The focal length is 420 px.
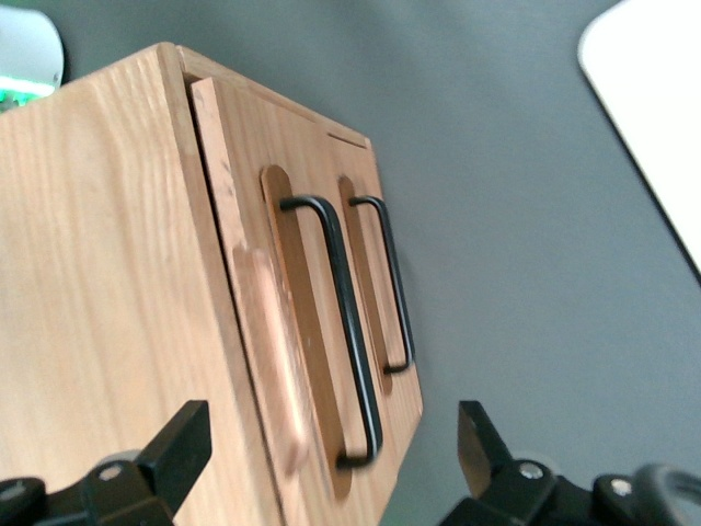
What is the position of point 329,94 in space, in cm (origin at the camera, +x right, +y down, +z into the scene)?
(-3.2, -20.6, 51.2)

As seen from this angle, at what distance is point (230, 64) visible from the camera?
55.4 centimetres

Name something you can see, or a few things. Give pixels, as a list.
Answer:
- black wire handle (353, 329)

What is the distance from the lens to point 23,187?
0.852 ft

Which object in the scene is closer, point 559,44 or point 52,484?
point 52,484

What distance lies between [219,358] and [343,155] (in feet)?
0.76

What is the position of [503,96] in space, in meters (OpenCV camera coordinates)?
(0.158, -0.178, 0.448)

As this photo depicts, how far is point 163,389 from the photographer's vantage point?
0.761 feet

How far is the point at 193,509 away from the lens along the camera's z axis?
0.23 metres

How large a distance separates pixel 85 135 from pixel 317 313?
6.60 inches

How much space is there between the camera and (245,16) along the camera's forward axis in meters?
0.54

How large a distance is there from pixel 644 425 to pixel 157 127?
52.7cm

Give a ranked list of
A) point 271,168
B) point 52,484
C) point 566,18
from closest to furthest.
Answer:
point 271,168, point 52,484, point 566,18

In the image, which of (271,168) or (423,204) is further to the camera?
(423,204)

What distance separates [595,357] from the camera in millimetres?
451

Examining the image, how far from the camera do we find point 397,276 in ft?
1.37

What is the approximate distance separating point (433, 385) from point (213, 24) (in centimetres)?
54.6

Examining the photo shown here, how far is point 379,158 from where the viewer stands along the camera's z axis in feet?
1.65
